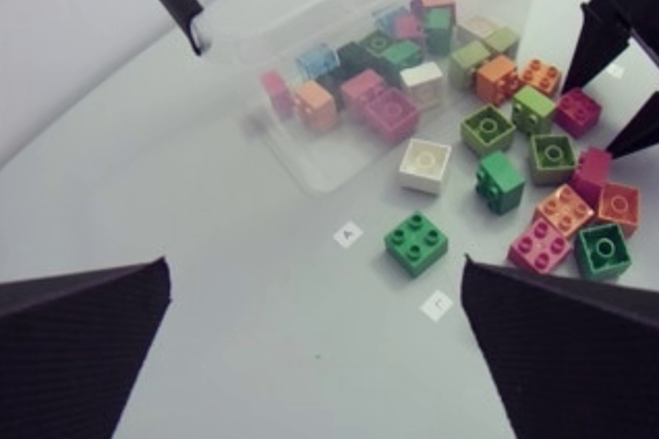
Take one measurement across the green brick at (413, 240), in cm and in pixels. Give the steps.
True span: about 3.5 cm
Edges: (398, 223), (433, 262)
Span in pixels = sqrt((433 - 398)^2 + (262 - 223)^2) = 52 px
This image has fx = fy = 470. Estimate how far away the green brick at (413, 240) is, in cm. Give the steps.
Distance = focal length * true span / span in pixels = 470 * 3.5 / 52 = 31.6 cm
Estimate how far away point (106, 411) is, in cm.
6.5
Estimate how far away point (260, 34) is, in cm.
21.6
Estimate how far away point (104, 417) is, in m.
0.064
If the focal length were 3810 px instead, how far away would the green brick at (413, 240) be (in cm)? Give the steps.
Distance = focal length * true span / span in pixels = 3810 * 3.5 / 52 = 256.4 cm
